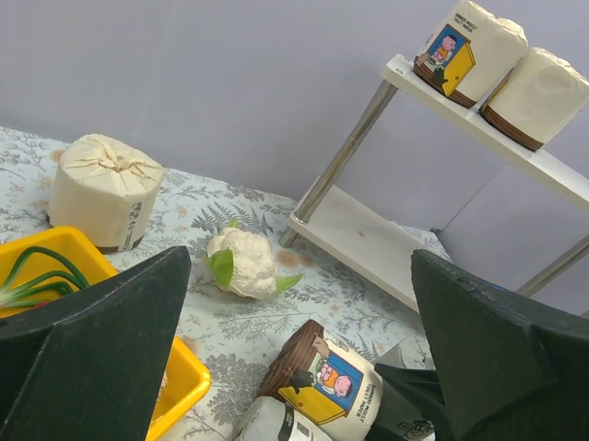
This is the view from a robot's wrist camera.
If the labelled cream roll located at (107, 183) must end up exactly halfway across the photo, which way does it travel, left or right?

right

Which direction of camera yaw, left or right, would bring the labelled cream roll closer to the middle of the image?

left

